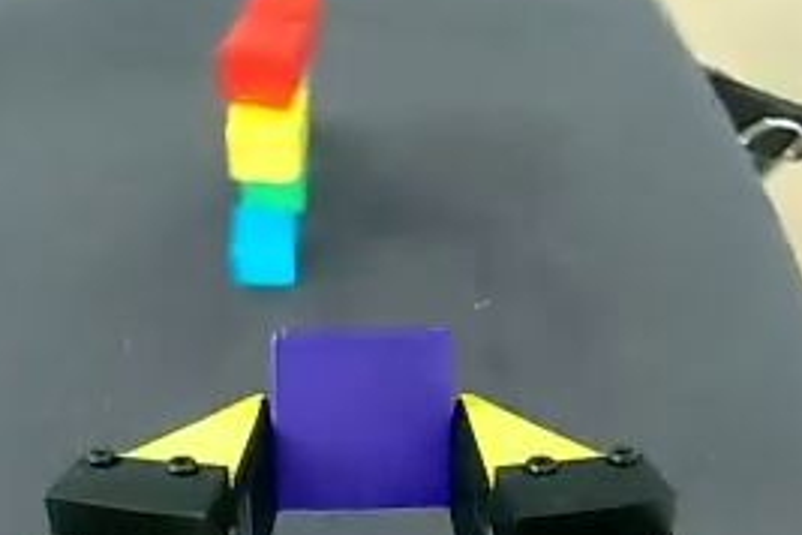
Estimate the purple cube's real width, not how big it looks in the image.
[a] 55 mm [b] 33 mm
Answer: b
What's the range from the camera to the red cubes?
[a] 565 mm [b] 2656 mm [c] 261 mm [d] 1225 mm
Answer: c
